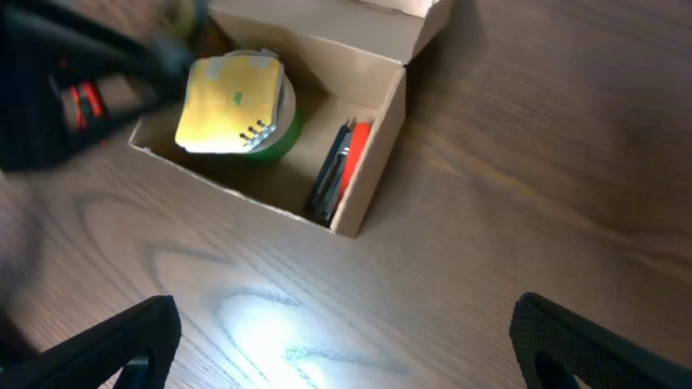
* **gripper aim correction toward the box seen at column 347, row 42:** Right 2 millimeters / up 65 millimeters.
